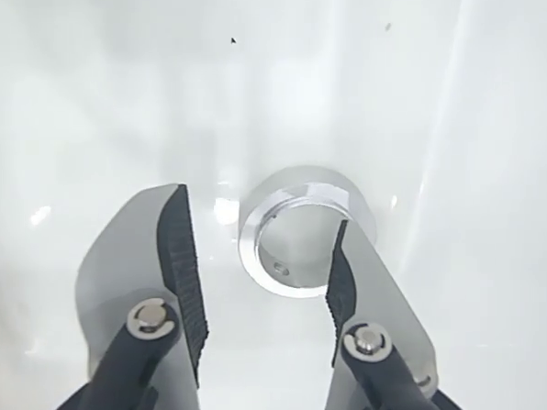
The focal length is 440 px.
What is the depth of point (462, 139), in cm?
15.4
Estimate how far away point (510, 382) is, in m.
0.226
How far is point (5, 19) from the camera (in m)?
0.126
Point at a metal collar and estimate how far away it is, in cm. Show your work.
Location: (301, 187)
Endpoints: (252, 277), (350, 179)
Size in the image = sqrt((350 - 252)**2 + (277 - 179)**2) = 139 px
Real size ~ 5.0 cm
Depth = focal length * real size / size in the image = 440 * 5.0 / 139 = 15.8 cm
